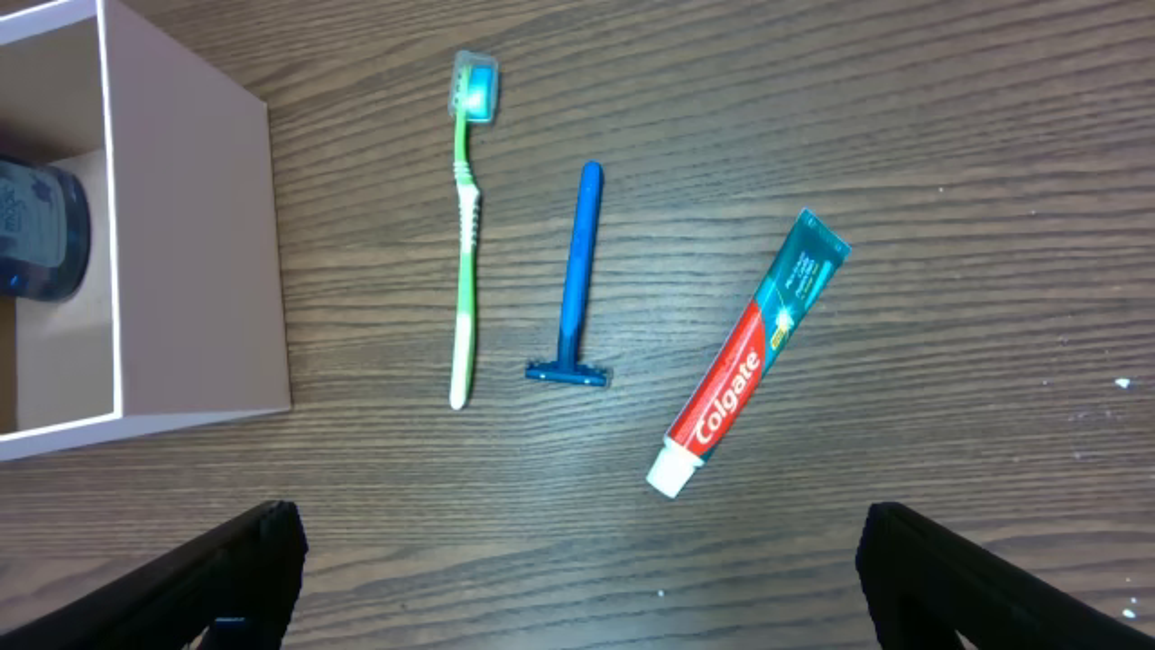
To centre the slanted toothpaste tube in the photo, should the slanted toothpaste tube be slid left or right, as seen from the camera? left
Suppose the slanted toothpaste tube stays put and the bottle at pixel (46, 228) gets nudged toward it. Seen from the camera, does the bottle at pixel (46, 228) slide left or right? right
